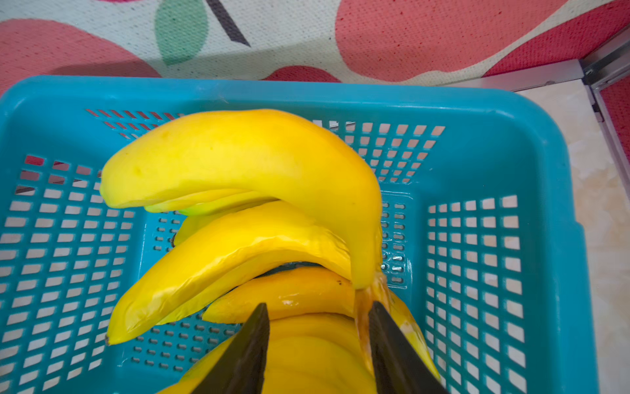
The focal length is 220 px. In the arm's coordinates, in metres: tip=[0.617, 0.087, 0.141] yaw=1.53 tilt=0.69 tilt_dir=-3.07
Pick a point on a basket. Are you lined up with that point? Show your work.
Basket: at (306, 92)
Going straight down, the gripper lands at: (320, 307)
Gap right in the image ≈ -0.007 m
Gap up in the image ≈ 0.106 m
Image right, in the arm's axes = (cos(yaw), sin(yaw)) = (cos(1.53), sin(1.53)) = (0.041, 0.999)
Image up, in the arm's axes = (-sin(yaw), cos(yaw)) = (-0.999, 0.041)
Move = gap right * image right + gap up * image up = -0.007 * (0.041, 0.999) + 0.106 * (-0.999, 0.041) = (-0.106, -0.003) m
Goal = tip + move = (0.617, 0.087) + (-0.106, -0.003) = (0.511, 0.084) m
Distance to move = sqrt((-0.106)^2 + (-0.003)^2) = 0.106 m
Lined up (within 0.02 m)? 0.106 >= 0.02, so no
